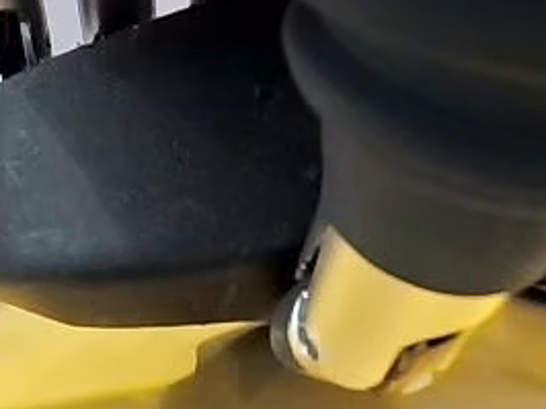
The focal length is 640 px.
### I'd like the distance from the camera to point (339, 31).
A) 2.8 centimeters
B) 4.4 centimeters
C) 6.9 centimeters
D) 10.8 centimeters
C)

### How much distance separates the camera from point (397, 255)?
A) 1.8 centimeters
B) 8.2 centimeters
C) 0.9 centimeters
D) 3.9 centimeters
B)

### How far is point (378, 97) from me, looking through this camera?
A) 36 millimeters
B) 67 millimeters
B)

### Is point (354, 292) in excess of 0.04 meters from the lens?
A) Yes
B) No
A)

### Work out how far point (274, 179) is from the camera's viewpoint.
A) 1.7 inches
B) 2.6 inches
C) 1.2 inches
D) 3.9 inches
D)

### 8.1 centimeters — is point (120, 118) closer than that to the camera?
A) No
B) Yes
A)

